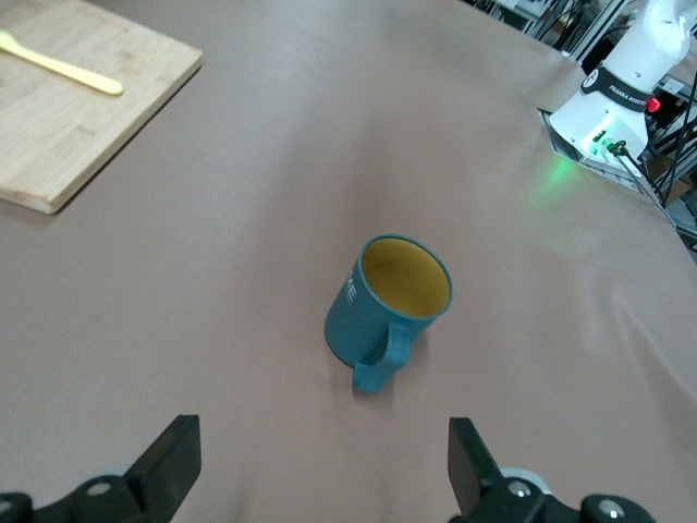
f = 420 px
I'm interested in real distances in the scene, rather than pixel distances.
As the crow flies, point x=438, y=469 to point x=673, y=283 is 57.0 cm.
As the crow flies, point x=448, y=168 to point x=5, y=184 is 53.1 cm.
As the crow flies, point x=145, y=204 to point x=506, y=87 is 87.2 cm.
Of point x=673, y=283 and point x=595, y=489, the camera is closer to point x=595, y=489.
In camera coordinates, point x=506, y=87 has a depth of 97.1 cm.
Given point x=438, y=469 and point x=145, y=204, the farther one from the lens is point x=145, y=204.
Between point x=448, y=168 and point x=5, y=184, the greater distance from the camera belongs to point x=448, y=168.
